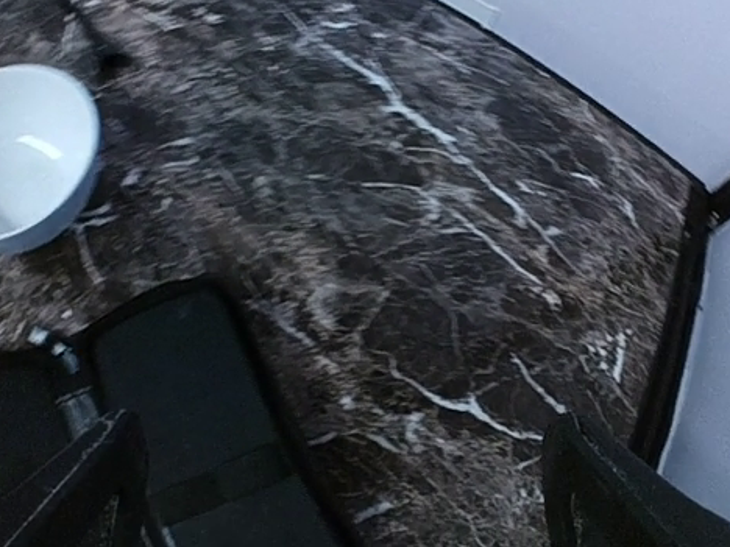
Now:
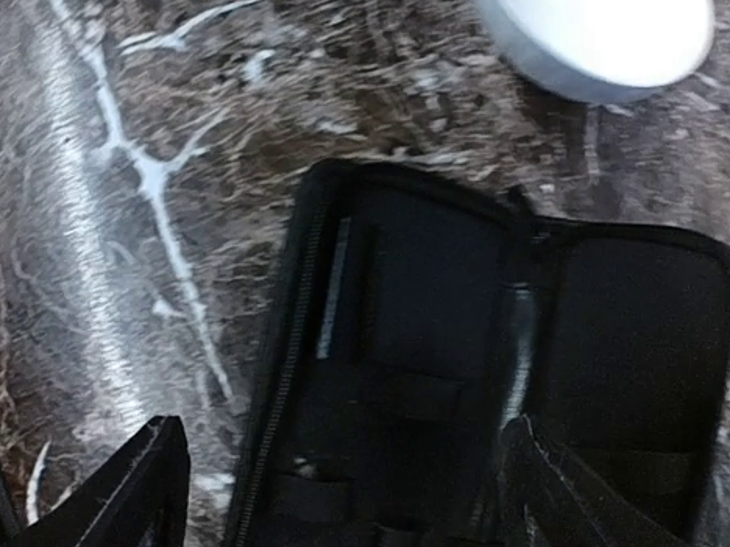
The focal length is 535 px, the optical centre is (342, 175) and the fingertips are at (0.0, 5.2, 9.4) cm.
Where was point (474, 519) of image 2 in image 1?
out of view
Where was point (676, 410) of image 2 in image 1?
[237, 424]
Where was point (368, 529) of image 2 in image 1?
out of view
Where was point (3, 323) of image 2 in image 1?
out of view
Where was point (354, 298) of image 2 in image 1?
out of view
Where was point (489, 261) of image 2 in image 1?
[39, 390]
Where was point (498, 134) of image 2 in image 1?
[17, 298]
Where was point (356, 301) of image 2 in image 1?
out of view
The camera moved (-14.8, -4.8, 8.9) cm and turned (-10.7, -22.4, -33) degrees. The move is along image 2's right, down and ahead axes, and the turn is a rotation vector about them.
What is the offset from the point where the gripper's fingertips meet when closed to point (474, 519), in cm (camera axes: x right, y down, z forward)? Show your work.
Same point in image 1: out of view, so can't triangulate
Depth ≈ 18.0 cm
Right of the camera ≈ 5.3 cm
Down from the camera ≈ 13.8 cm
From the fingertips = (right, down, depth) - fingertips = (5.3, 13.8, 18.0) - (0.0, 5.2, 9.4) = (5.3, 8.6, 8.6) cm
Would closing now pinch that exact spot? no
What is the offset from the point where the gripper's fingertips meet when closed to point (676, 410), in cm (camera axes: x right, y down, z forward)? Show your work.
Same point in image 1: (237, 424)
Lens distortion: too large to triangulate
Depth ≈ 18.3 cm
Right of the camera ≈ 14.3 cm
Down from the camera ≈ 10.1 cm
From the fingertips = (right, down, depth) - fingertips = (14.3, 10.1, 18.3) - (0.0, 5.2, 9.4) = (14.3, 4.9, 8.9) cm
Would closing now pinch that exact spot? no
